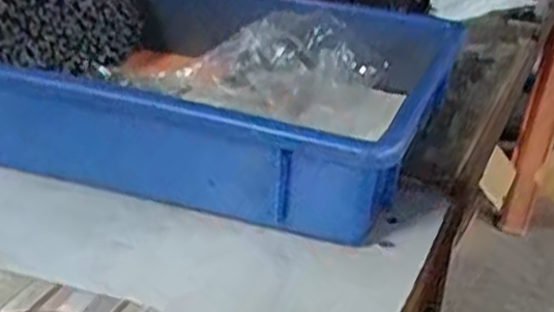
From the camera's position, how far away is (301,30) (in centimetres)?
64.0

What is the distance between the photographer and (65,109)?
0.498 m

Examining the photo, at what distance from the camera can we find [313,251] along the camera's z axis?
47.1 cm

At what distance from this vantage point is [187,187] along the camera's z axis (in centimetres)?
49.2

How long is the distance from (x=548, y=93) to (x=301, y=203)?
161.5 cm

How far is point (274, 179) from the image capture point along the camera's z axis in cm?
46.3

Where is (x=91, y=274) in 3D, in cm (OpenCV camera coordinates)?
(-10.2, 6.5, 43.6)

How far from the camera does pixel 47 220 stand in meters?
0.479

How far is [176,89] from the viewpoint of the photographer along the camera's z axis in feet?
2.160

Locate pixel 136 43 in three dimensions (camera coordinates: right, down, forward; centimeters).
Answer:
(-12.9, -10.3, 74.7)

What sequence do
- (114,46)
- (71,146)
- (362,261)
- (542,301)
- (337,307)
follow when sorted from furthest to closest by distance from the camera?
1. (542,301)
2. (114,46)
3. (71,146)
4. (362,261)
5. (337,307)

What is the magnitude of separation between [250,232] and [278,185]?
0.039 metres

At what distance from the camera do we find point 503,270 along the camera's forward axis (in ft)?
5.828

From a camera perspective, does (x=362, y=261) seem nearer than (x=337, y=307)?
No

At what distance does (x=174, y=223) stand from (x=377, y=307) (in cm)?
14.0

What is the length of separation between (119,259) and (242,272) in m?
0.070

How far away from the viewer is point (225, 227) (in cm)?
48.3

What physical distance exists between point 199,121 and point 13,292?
13.7 centimetres

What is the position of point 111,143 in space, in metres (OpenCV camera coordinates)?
(-0.102, -0.007, 0.494)

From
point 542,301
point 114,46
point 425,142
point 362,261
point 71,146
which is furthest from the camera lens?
point 542,301

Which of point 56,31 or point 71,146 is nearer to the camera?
point 71,146

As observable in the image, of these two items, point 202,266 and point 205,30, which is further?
point 205,30

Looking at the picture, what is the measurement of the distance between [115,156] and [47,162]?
0.060m
